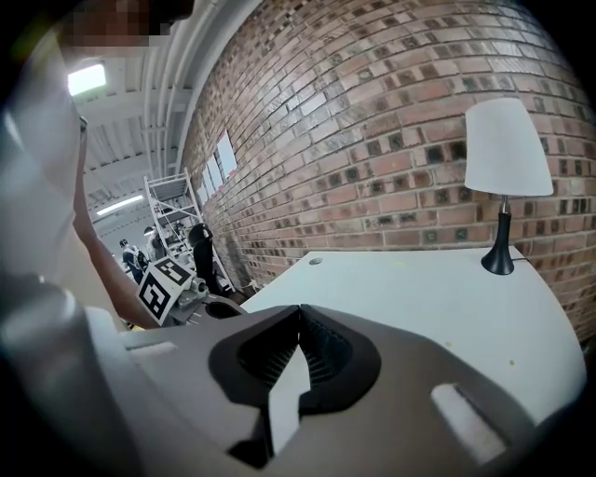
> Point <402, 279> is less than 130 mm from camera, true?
no
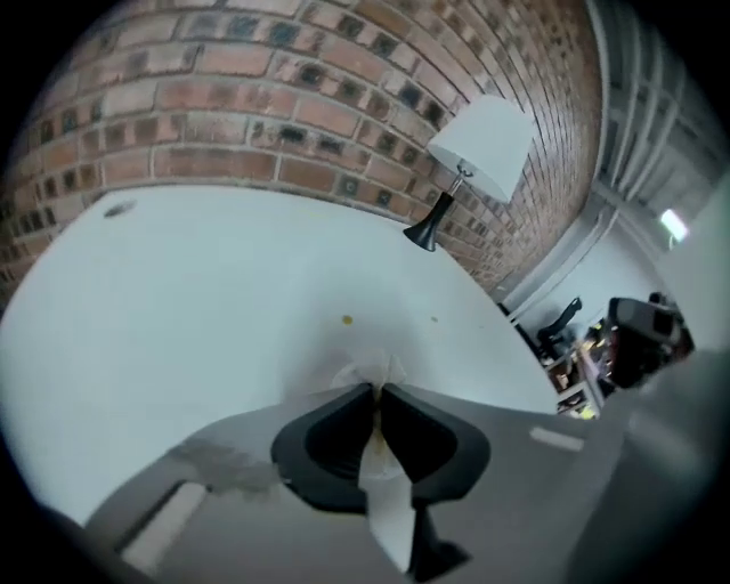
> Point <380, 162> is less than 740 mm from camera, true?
yes
